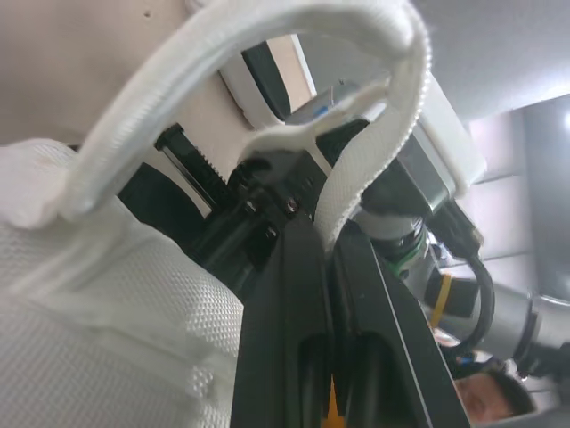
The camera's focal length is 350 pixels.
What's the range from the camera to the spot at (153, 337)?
3.1 in.
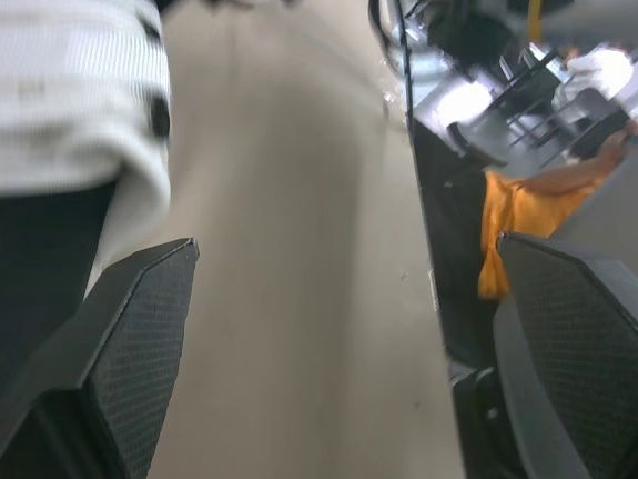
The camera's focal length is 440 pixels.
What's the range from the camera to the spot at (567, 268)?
3.1 in.
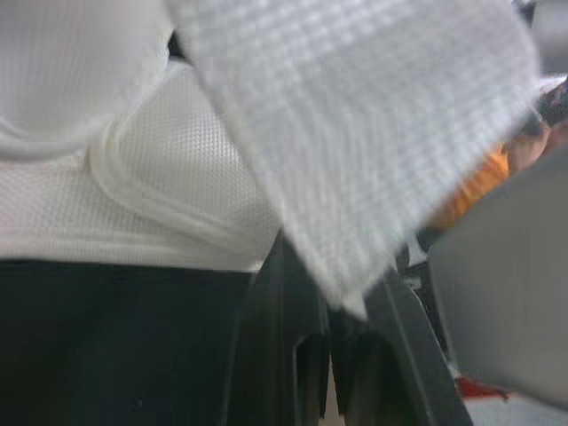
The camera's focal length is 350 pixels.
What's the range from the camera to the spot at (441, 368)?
2.3 in.
